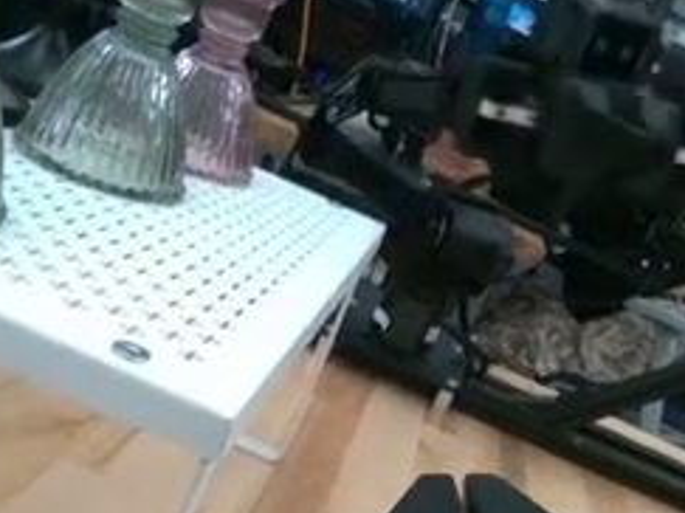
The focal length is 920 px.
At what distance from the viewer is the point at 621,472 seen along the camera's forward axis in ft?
2.610

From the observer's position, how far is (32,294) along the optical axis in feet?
0.782

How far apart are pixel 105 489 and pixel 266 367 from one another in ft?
0.810

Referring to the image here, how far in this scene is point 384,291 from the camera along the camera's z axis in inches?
30.87

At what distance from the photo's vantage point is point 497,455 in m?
0.738

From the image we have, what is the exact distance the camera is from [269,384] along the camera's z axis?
255 millimetres

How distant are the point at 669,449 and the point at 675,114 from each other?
38.8 centimetres

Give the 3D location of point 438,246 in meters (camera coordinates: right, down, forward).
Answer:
(0.076, -0.006, 0.720)

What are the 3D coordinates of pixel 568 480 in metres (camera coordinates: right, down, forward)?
(0.190, 0.188, 0.744)

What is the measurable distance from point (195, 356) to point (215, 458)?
0.032m

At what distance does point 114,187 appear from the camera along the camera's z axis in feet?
1.170

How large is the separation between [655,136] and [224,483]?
344 mm

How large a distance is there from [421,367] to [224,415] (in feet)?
1.969

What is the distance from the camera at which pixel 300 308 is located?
31.2 centimetres

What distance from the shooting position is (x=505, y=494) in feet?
0.315

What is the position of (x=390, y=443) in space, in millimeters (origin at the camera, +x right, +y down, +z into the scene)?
(37, 142, 680)

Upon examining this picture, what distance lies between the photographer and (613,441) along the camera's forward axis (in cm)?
82.6

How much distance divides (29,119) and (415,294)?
1.427ft

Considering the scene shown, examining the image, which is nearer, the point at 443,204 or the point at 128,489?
the point at 128,489
